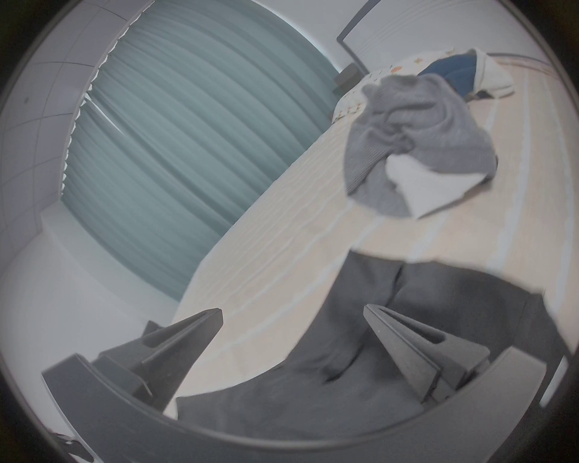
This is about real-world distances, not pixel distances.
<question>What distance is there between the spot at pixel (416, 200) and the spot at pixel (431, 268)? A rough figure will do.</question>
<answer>3 inches.</answer>
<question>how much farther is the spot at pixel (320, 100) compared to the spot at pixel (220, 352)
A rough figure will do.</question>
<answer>32 inches.</answer>
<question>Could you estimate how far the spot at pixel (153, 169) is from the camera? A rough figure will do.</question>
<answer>43 inches.</answer>
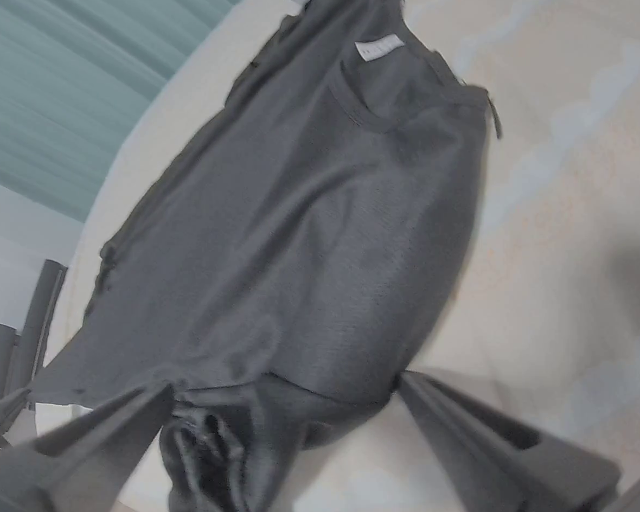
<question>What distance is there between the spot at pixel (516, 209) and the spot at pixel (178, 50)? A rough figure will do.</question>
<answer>68 inches.</answer>
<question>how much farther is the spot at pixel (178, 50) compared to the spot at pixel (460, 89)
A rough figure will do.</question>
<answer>41 inches.</answer>
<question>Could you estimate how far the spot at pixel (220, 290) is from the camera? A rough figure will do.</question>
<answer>7 inches.</answer>
